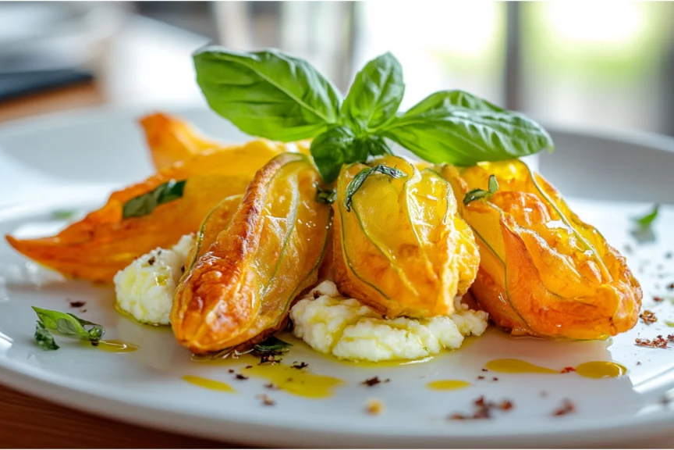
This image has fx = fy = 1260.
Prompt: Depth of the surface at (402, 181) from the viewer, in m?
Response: 0.350 m.

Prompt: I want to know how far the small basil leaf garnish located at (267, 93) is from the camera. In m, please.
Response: 0.391 m.

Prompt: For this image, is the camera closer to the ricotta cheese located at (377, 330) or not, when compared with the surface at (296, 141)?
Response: Yes.

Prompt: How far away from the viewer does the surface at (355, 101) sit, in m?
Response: 0.387 m.

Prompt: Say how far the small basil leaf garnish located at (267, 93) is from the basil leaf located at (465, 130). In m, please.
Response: 0.062 m.

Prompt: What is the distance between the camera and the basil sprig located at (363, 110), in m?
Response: 0.387 m.

